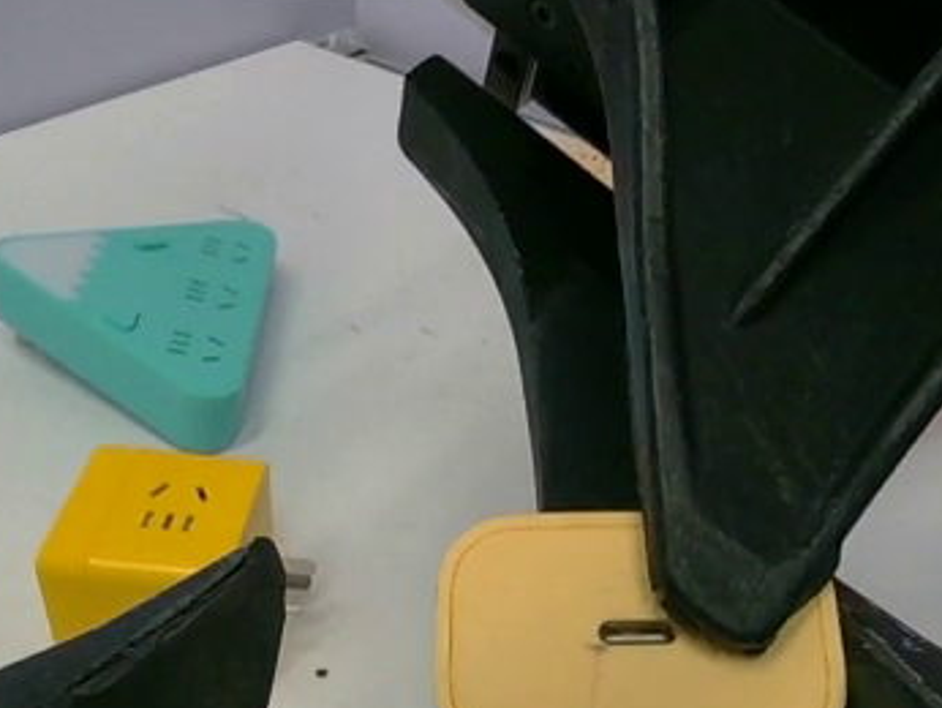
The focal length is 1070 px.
Tell me whether the socket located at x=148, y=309 needs to go down or up in the image to reach the plug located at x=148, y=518.
=> down
Is the socket narrow enough for the fingers, given they open to 5 cm?
=> Nope.
For the socket to end up horizontally centred in the image, which way sideways does it need to move?
=> right
